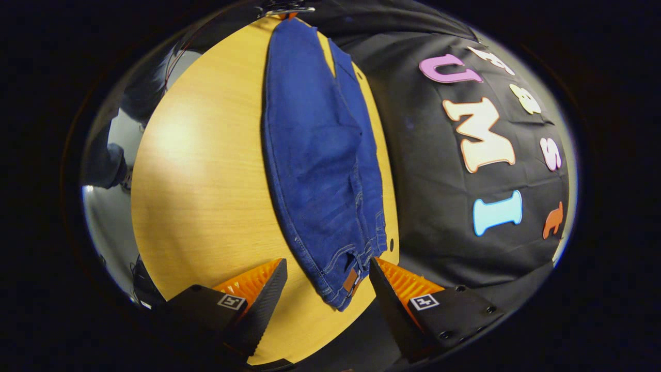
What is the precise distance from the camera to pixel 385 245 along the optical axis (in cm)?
47.4

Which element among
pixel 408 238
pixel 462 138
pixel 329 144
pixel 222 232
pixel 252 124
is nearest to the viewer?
pixel 222 232

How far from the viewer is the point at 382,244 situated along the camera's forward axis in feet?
1.505

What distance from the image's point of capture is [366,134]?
0.460m

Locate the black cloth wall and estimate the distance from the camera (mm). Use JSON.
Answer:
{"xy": [454, 206], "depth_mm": 553}

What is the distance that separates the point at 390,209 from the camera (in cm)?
60.7

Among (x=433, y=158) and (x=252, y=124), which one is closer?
(x=252, y=124)

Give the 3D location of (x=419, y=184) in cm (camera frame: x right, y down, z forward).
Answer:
(38.2, -2.9, 64.7)

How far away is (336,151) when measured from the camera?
281 mm

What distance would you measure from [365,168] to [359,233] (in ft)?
0.617

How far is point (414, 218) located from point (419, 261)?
25.9cm

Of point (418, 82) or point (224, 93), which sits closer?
point (224, 93)

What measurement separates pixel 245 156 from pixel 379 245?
42.8cm

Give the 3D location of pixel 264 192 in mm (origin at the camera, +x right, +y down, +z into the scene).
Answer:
(-75, 3, 175)

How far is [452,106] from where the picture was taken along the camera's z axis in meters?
0.518

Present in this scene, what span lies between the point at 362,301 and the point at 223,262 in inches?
14.98

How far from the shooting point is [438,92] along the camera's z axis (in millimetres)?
546

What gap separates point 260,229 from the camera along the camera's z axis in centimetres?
16.3

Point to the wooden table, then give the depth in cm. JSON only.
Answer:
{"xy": [206, 180], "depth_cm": 12.1}
